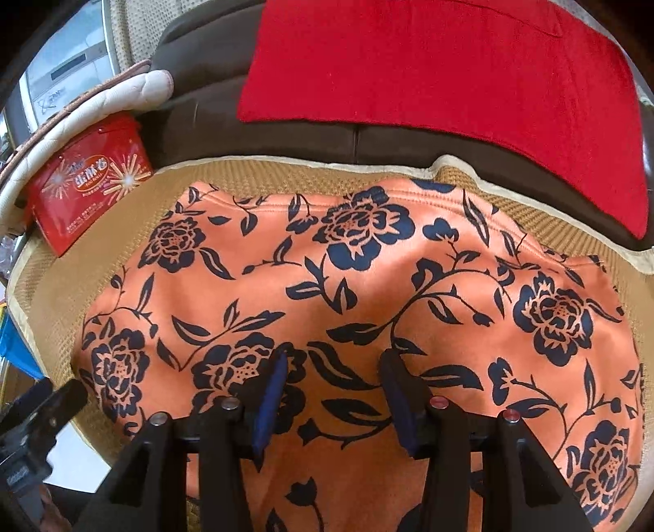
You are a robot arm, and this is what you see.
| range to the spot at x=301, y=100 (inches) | 12.6 |
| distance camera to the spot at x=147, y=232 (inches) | 9.0 |
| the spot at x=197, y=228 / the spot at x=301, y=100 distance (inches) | 10.8 |
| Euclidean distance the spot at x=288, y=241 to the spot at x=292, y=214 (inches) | 1.4 |
